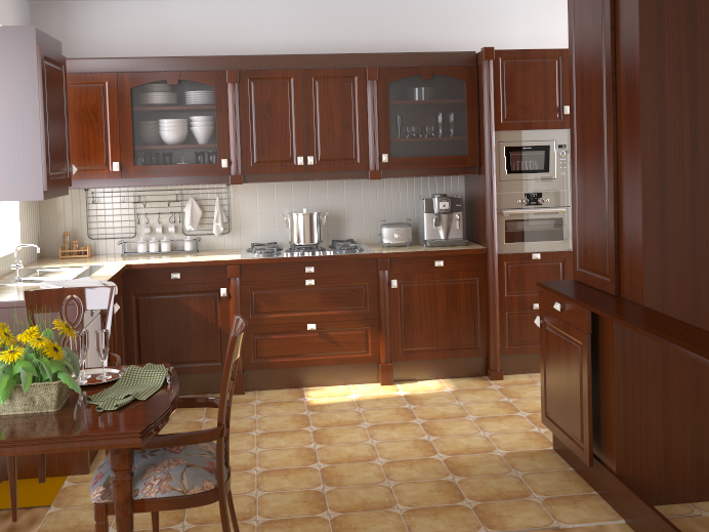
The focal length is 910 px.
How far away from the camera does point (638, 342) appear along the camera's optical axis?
11.6 feet

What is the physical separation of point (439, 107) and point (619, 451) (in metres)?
2.67

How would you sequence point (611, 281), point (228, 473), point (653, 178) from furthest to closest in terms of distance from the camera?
point (611, 281)
point (653, 178)
point (228, 473)

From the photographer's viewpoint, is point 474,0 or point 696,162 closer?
point 696,162

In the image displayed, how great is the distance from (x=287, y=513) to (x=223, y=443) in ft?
4.00

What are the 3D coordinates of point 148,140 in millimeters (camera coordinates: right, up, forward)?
(-1239, 751, 5415)

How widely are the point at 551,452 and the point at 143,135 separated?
2953 millimetres

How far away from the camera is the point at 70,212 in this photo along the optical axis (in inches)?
231

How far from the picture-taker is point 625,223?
365cm

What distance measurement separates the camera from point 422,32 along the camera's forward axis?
597 centimetres

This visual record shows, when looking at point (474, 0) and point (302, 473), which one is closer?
point (302, 473)

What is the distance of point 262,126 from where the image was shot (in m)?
5.47

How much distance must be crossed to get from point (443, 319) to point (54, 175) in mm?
2494

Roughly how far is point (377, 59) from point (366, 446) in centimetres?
238

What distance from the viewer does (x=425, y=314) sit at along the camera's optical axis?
221 inches

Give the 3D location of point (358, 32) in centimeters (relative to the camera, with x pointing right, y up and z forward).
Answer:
(2, 155, 592)

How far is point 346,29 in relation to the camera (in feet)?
19.4

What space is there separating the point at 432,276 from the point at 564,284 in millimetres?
1534

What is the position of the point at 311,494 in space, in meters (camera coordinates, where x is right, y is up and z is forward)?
(-0.18, -0.95, 3.89)

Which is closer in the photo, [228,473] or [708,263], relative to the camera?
[228,473]

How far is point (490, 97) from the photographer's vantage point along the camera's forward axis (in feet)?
17.7

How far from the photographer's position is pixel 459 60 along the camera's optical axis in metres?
5.57

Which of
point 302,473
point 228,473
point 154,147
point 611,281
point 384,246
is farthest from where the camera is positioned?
point 384,246
